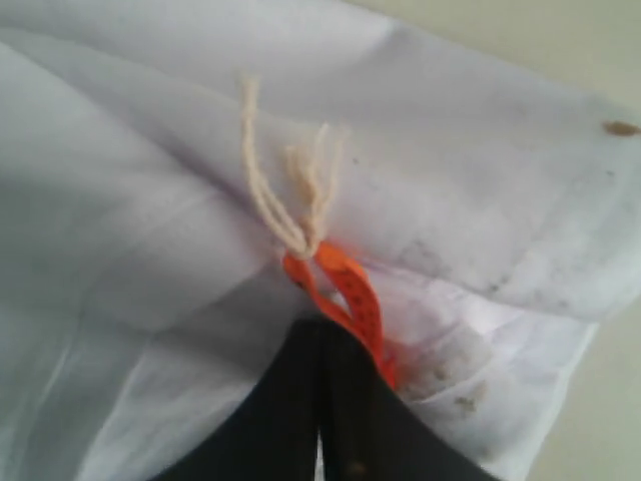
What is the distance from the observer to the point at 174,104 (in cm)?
10.8

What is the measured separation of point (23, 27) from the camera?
104 millimetres

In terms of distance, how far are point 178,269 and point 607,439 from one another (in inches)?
4.56

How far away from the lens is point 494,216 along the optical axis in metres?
0.12

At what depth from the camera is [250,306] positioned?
114mm

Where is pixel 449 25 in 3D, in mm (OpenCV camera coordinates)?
(31, -46, 117)

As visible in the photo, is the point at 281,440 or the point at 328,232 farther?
the point at 328,232

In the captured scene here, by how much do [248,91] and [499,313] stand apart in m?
0.08

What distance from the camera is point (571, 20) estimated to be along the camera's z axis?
4.53 inches

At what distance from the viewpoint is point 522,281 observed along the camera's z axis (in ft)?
0.38

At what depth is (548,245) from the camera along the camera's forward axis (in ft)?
0.39

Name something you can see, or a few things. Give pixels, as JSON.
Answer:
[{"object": "orange tag", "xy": [346, 295]}, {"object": "cream string", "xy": [307, 187]}]

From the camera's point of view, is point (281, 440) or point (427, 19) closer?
point (281, 440)

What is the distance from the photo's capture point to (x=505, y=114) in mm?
117

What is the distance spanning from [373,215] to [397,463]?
0.06 meters

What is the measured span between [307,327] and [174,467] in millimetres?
51

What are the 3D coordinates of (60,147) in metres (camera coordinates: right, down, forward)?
(-0.056, -0.016, 0.107)
